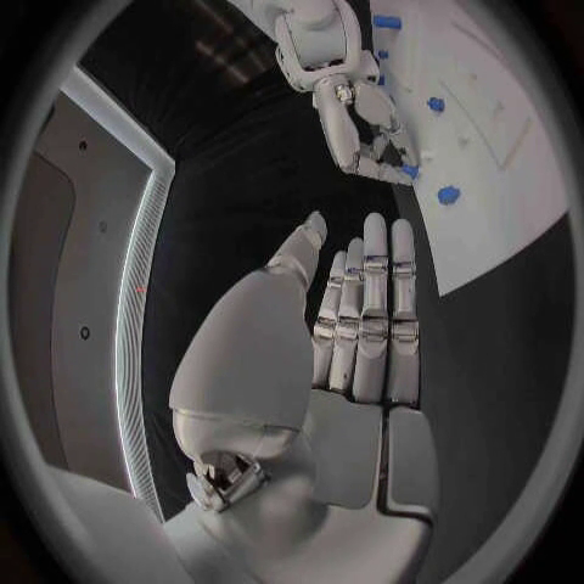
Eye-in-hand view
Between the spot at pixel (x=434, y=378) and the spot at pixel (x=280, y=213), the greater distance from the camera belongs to the spot at pixel (x=280, y=213).
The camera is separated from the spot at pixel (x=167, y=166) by 1.34 meters.
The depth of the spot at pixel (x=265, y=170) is 0.89 meters.
